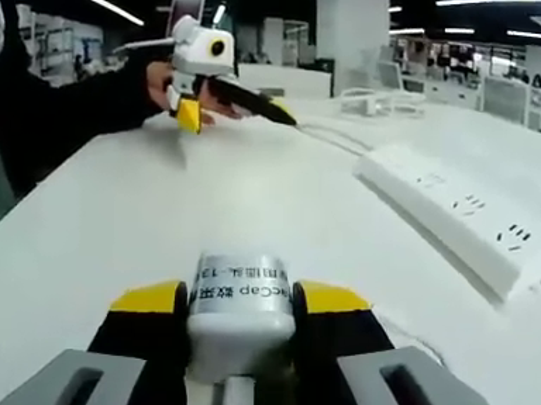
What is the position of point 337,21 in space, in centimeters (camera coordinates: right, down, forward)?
(119.4, -293.5, 419.4)

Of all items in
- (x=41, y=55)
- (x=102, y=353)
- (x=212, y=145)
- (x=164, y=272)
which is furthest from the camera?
(x=41, y=55)

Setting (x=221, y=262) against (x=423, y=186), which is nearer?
(x=221, y=262)

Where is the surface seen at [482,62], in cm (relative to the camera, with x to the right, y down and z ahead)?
(381.2, -220.3, 379.8)

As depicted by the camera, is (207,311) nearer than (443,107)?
Yes

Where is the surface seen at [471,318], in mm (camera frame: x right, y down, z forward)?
(117, 72, 135)

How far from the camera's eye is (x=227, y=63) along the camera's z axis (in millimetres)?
354

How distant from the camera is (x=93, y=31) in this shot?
4.033 metres

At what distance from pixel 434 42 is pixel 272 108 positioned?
5.818 metres

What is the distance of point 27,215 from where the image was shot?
0.166 metres

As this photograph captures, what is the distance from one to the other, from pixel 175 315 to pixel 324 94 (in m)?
2.496

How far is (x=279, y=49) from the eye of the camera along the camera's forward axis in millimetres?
5530

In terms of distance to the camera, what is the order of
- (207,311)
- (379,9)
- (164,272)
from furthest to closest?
(379,9) > (164,272) > (207,311)

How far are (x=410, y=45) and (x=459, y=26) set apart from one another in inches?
44.40

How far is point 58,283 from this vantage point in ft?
0.405

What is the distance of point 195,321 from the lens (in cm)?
8.4

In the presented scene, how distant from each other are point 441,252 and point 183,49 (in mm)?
349

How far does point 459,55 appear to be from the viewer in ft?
13.558

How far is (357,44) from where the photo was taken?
4335 millimetres

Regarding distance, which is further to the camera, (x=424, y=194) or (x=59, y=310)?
(x=424, y=194)

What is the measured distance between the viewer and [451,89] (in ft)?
7.820

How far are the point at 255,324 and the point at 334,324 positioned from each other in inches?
0.94

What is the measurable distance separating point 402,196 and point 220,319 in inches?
7.40
